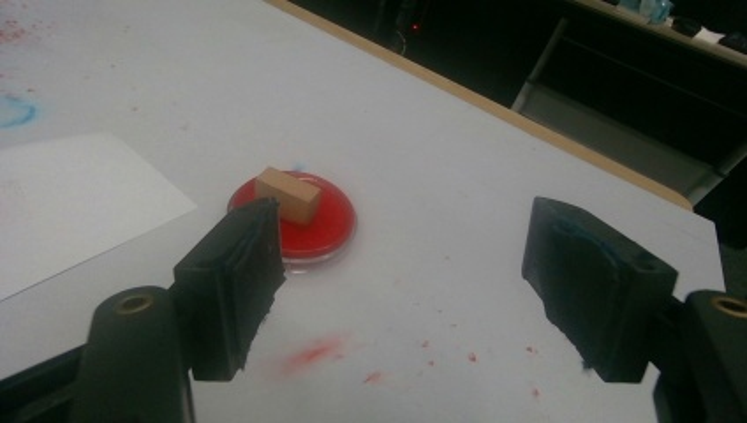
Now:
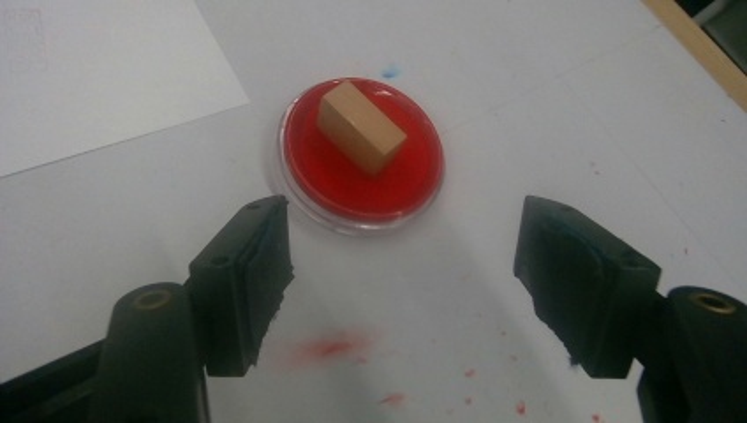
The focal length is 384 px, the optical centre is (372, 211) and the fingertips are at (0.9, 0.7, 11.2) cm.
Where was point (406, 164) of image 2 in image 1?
[327, 216]
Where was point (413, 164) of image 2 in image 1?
[332, 214]
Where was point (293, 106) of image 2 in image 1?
[233, 196]
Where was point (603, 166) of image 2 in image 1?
[467, 191]
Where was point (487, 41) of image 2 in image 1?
[358, 134]
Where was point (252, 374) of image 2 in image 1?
[241, 380]
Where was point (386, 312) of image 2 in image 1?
[348, 318]
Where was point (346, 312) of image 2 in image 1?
[316, 326]
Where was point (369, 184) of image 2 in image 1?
[304, 232]
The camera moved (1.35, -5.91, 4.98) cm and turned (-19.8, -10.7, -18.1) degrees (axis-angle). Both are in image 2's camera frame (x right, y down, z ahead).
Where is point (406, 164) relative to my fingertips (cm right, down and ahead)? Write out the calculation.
In image 1: (327, 216)
Lens distortion: small
Corrected for the turn = (327, 216) rotated by (19.8, 10.7, 18.1) degrees = (421, 77)
Disparity in y = 77 - 164 = -87 px
Pixels from centre = 77 - 211 = -134 px
Depth = (focal length · move down - pixels from centre · move ahead) / disparity = (384 · (-5.91) - (-134) · 4.98) / (-87) = (-2269.44 - (-667.32)) / (-87) = -1602.12 / (-87) = 18.4 cm
Right of the camera = (x - centre x) · depth / focal length = (406 - 372) · 18.4 / 384 = 1.6 cm
Down from the camera = (y - centre y) · depth / focal length = (164 - 211) · 18.4 / 384 = -2.3 cm
Offset = (right, down, depth) - fingertips = (1.6, -2.3, 18.4) - (0.9, 0.7, 11.2) = (0.7, -3.0, 7.2) cm
Is that point where the fingertips would close? no
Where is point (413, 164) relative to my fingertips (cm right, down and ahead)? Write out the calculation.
In image 1: (332, 214)
Lens distortion: small
Corrected for the turn = (332, 214) rotated by (19.8, 10.7, 18.1) degrees = (426, 76)
Disparity in y = 76 - 164 = -88 px
Pixels from centre = 76 - 211 = -135 px
Depth = (focal length · move down - pixels from centre · move ahead) / disparity = (384 · (-5.91) - (-135) · 4.98) / (-88) = (-2269.44 - (-672.3)) / (-88) = -1597.14 / (-88) = 18.1 cm
Right of the camera = (x - centre x) · depth / focal length = (413 - 372) · 18.1 / 384 = 1.9 cm
Down from the camera = (y - centre y) · depth / focal length = (164 - 211) · 18.1 / 384 = -2.2 cm
Offset = (right, down, depth) - fingertips = (1.9, -2.2, 18.1) - (0.9, 0.7, 11.2) = (1.0, -2.9, 6.9) cm
Is that point where the fingertips would close? no
